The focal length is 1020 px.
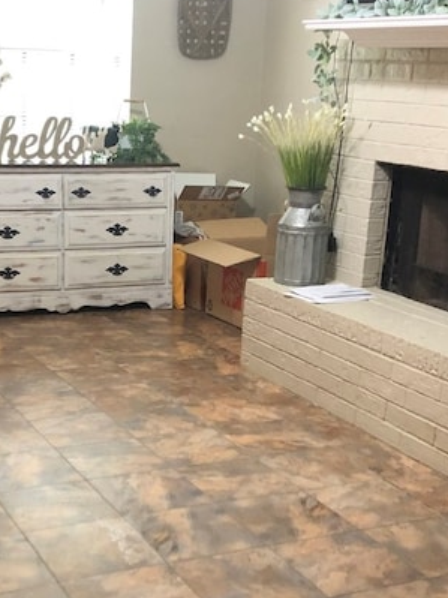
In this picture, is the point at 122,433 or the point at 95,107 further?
the point at 95,107

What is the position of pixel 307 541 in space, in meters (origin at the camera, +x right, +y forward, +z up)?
(0.23, 2.82, -0.68)

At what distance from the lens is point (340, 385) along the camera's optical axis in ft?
12.8

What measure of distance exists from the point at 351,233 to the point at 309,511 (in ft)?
5.79

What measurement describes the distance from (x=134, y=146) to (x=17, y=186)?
70 centimetres

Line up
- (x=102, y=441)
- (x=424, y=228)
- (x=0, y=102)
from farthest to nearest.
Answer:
1. (x=0, y=102)
2. (x=424, y=228)
3. (x=102, y=441)

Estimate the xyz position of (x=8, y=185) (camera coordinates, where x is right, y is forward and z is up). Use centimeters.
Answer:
(-107, 501, 56)

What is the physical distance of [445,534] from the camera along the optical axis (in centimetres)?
295

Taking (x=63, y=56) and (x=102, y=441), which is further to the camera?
(x=63, y=56)

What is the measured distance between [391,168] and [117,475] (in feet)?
6.37

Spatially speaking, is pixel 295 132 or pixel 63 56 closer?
pixel 295 132

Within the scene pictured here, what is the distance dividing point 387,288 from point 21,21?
8.09ft

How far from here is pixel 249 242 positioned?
219 inches

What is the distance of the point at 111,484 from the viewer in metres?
3.12

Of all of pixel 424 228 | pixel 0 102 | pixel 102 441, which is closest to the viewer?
pixel 102 441

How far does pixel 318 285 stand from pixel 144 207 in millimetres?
1295

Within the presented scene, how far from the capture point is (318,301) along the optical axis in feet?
13.5

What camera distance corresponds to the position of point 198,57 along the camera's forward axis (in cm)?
588

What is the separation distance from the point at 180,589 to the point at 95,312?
2.99 m

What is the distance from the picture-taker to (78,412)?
3767 mm

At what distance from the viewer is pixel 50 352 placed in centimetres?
455

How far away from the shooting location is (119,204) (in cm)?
528

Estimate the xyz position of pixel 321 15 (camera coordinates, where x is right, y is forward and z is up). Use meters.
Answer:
(0.40, 4.41, 1.18)
